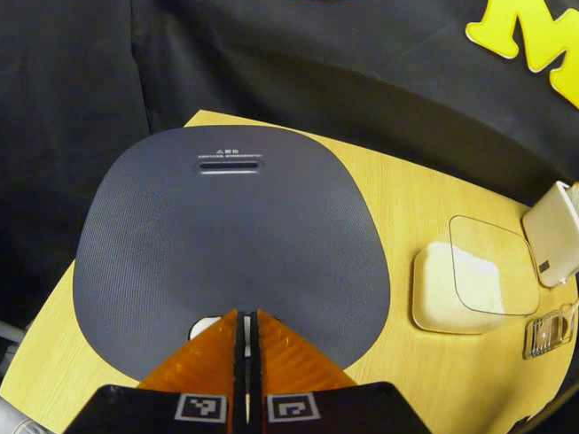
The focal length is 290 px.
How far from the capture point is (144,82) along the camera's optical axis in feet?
1.930

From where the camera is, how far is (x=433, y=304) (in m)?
0.306

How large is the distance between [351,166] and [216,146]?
381 mm

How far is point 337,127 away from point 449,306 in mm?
450

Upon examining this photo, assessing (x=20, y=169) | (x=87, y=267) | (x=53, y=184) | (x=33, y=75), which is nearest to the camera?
(x=87, y=267)

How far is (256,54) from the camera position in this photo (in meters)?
0.473

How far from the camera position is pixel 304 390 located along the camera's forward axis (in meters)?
0.078

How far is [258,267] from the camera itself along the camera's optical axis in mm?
161

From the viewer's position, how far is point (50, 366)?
0.677 ft

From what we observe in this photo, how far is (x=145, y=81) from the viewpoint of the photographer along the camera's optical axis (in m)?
0.586

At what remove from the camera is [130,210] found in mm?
163

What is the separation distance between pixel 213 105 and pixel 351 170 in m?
0.378

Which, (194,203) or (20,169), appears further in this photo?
(20,169)

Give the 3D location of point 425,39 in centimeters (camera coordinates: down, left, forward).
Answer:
(-34.1, -25.3, 35.6)

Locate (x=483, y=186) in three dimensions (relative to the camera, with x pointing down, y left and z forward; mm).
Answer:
(-75, -484, 572)

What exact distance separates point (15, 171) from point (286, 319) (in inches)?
31.44

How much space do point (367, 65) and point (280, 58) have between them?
0.553ft

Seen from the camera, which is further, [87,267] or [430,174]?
[430,174]

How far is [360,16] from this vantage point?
0.364m

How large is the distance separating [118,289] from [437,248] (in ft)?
1.304

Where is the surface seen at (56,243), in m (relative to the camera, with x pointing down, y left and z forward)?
(0.114, 0.768, 0.700)

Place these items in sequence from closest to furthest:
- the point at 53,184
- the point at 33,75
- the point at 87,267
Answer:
the point at 87,267 → the point at 33,75 → the point at 53,184
